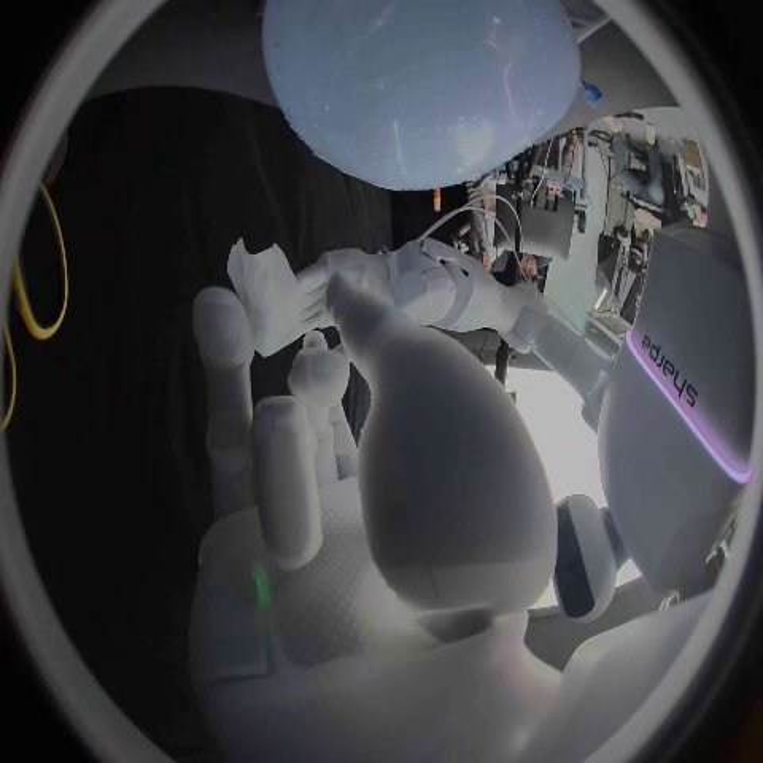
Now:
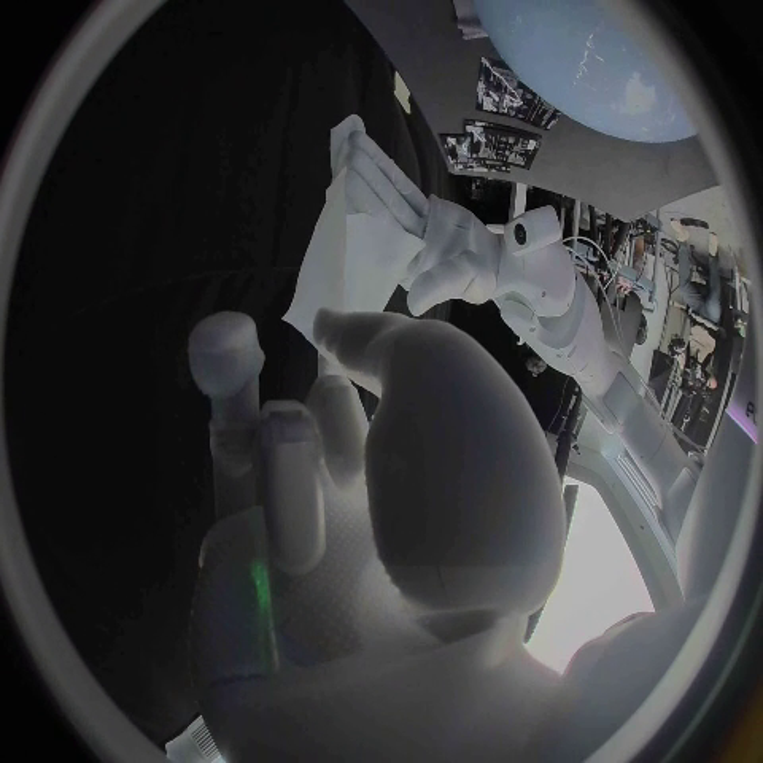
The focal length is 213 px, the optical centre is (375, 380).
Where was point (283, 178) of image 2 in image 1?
[200, 229]
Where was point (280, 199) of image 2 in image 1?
[203, 249]
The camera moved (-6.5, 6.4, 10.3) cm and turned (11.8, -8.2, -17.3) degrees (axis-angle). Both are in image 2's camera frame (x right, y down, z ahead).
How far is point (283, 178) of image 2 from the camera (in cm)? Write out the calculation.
Same point in image 1: (200, 229)
Lens distortion: too large to triangulate
Depth ~ 41.3 cm
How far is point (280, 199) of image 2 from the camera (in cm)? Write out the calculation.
Same point in image 1: (203, 249)
Lens distortion: too large to triangulate
Depth ~ 42.9 cm
